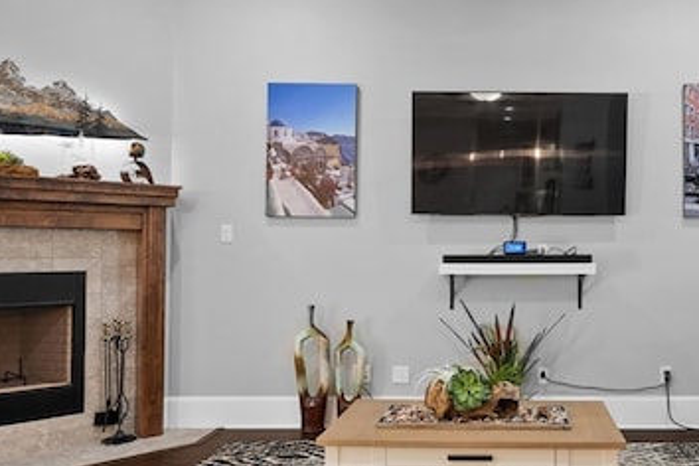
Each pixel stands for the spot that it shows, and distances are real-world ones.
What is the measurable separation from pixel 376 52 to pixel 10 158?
2.13m

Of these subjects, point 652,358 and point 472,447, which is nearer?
point 472,447

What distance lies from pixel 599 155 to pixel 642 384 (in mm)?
1460

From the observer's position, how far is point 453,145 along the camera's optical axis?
4.32m

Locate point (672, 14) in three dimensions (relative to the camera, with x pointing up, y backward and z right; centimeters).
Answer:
(138, -419, 204)

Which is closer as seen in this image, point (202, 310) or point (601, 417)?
point (601, 417)

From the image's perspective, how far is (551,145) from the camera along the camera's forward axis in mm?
4225

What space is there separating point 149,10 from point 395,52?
61.2 inches

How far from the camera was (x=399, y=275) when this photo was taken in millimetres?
4427

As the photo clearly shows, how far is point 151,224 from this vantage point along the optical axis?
14.3 ft

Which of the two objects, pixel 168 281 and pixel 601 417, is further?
pixel 168 281

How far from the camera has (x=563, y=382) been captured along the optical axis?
13.9ft

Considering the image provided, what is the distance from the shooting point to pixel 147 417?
14.1ft

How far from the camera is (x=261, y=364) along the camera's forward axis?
4.55m

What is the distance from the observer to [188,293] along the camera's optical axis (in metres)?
4.62

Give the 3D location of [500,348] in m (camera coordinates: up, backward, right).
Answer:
(-0.70, -4.13, 0.92)

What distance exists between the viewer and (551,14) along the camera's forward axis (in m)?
4.32

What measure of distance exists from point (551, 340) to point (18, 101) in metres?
3.38

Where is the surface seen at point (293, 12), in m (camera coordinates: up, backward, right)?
(1.40, -4.58, -0.34)

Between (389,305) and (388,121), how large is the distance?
1.16m

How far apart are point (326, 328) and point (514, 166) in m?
1.55
